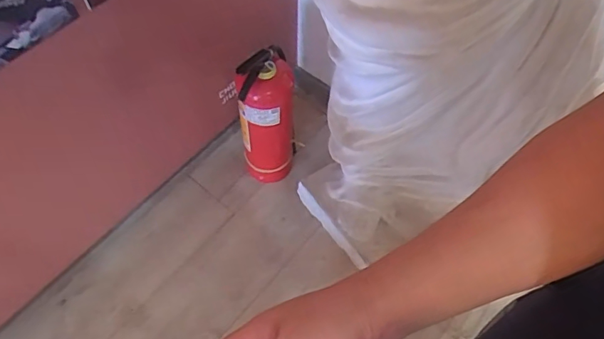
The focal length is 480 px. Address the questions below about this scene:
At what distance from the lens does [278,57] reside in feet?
3.481

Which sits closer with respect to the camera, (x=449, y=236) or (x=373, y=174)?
(x=449, y=236)

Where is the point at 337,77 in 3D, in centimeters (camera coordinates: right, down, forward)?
(5.8, -15.2, 79.6)

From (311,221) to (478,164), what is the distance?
1.879ft

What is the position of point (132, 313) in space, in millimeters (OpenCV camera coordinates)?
(-415, 350, 1172)

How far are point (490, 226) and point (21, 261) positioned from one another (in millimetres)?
1176

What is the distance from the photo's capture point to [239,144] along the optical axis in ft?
4.665

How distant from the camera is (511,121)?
732 mm

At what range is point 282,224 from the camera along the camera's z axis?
4.326ft

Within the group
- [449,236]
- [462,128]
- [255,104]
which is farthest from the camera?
[255,104]

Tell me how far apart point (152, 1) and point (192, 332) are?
75.7cm

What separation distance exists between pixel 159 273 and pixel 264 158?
398 mm

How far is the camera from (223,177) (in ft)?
4.562

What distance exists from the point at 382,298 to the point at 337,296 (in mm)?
30

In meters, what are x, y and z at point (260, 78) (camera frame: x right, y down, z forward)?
(-0.088, -0.192, 1.015)

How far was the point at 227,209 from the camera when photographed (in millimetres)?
1352

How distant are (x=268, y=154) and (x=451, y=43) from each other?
2.478 ft

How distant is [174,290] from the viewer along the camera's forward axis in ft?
3.950

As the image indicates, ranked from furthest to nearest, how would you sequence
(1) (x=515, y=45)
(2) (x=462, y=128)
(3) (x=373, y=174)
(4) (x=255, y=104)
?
1. (3) (x=373, y=174)
2. (4) (x=255, y=104)
3. (2) (x=462, y=128)
4. (1) (x=515, y=45)

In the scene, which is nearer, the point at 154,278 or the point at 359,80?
the point at 359,80

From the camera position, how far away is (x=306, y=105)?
1413 mm

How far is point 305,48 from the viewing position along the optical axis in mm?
1301

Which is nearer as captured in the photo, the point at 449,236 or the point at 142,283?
the point at 449,236
